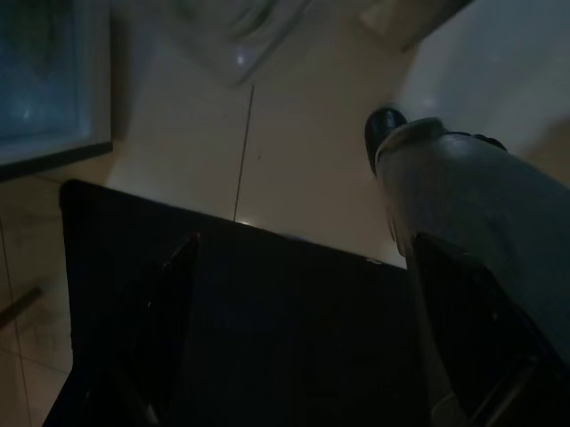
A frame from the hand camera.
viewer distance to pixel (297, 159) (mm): 629
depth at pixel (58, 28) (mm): 488
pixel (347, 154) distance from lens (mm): 604
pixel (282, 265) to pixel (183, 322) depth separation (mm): 596
